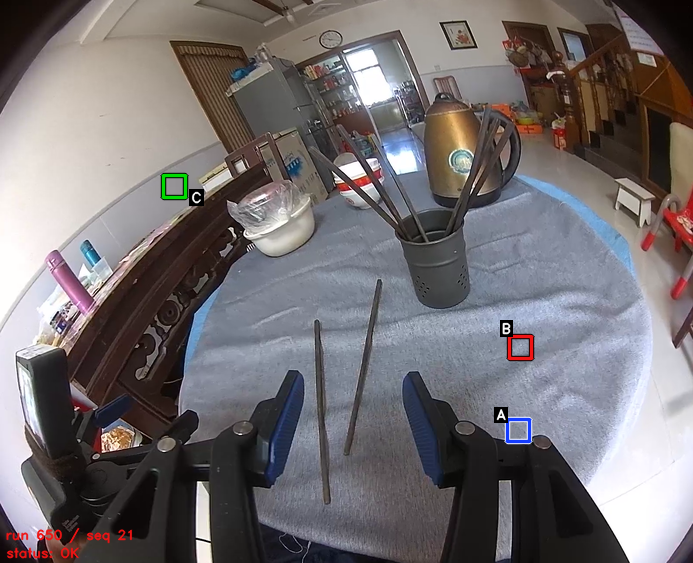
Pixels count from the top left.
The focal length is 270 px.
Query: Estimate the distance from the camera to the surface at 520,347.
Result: 0.232 m
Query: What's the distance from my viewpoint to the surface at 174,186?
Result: 1.611 m
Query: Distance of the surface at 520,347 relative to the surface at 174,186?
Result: 2.158 m
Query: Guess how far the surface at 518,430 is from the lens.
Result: 0.172 m
